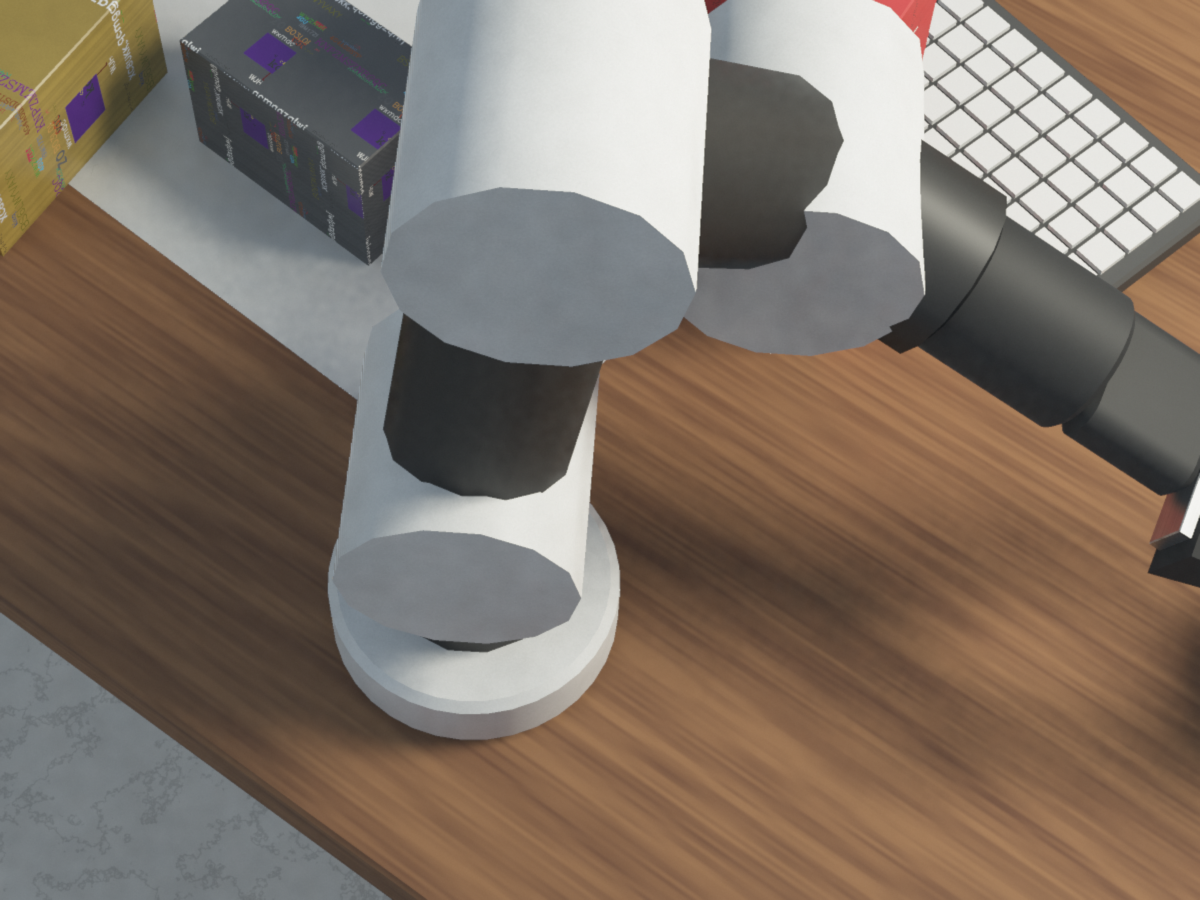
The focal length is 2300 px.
> Looking at this photo, what's the depth of pixel (1140, 277)? In mm, please. Answer in JSON.
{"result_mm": 1097}
> How much distance separates the camera from the box at (304, 108)? In mm, please. Answer in JSON.
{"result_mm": 1041}
> Who's closer to the camera, pixel (69, 862) or pixel (198, 322)? Answer in JSON.
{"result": "pixel (198, 322)"}
> Between pixel (72, 670) and pixel (219, 71), what's closest to the camera? Answer in JSON.
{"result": "pixel (219, 71)"}
> Is distance camera to pixel (592, 503) smaller than 2000 millimeters? Answer in JSON.
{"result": true}
> How far would I have to move to get from pixel (219, 71) to the box at (304, 108) in a straight line? In mm, please. Answer in JSON.
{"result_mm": 46}
> Can you measure pixel (592, 503) to pixel (198, 322)? In mm, please. Answer in JSON.
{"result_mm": 206}
> Need depth of pixel (192, 38) from the camera. In mm, please. Answer in JSON.
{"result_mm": 1059}
